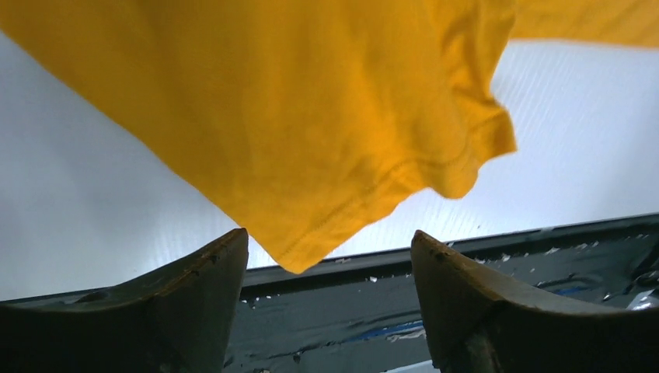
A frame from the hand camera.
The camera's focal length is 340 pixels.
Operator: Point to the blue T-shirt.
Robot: blue T-shirt not found
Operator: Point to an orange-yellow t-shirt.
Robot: (295, 116)
